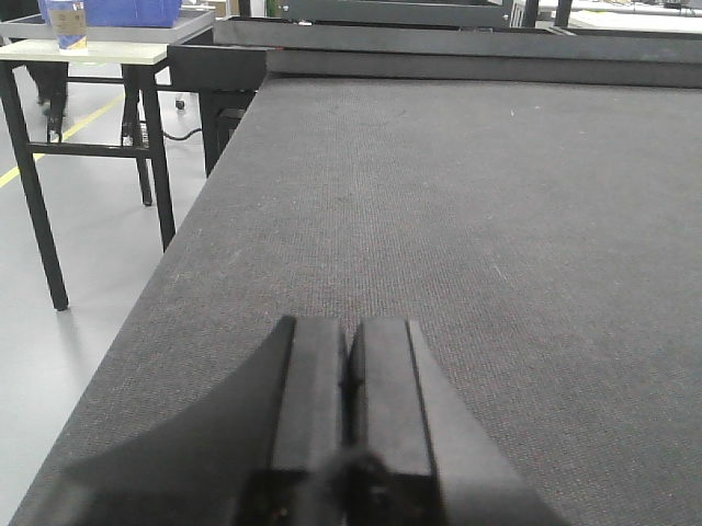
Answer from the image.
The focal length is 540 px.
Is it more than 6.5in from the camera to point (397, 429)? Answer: no
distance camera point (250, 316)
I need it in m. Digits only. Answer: 0.339
